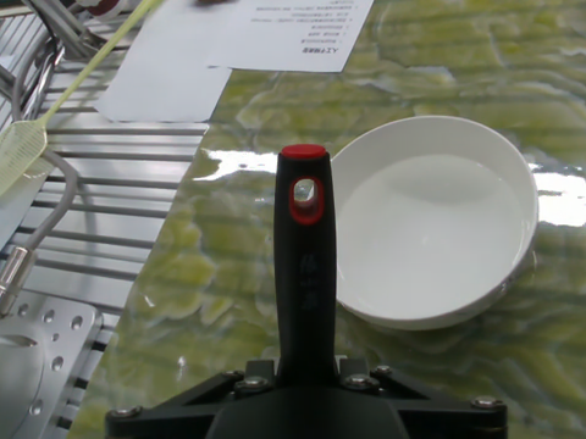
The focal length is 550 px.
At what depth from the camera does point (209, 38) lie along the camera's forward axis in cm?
78.8

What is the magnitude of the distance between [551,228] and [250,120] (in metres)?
0.37

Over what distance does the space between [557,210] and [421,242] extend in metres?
0.12

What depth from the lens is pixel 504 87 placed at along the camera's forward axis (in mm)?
546

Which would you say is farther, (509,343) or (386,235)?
(386,235)

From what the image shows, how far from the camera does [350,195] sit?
0.50 metres

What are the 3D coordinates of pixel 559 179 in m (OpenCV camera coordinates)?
(0.234, -0.035, 0.475)

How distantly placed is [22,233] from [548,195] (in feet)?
2.09

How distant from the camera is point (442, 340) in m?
0.45

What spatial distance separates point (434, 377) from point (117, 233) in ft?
1.35

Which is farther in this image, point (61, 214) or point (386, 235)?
point (61, 214)

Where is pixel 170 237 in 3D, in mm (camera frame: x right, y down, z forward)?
(-139, 20, 633)

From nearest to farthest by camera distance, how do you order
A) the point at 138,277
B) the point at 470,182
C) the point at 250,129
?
1. the point at 470,182
2. the point at 138,277
3. the point at 250,129

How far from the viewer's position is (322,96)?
2.110 ft

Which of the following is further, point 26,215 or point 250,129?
point 26,215

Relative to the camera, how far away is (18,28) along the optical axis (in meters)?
1.17

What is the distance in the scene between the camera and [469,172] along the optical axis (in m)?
0.47

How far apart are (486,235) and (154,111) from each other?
49.3 cm

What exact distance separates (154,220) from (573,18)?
504 mm

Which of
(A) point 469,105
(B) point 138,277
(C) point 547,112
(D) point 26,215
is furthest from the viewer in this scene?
(D) point 26,215

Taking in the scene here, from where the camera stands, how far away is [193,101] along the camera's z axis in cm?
73.6

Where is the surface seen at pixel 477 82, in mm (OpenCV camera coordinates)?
(191, -142, 562)

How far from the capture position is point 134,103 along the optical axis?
2.576 ft
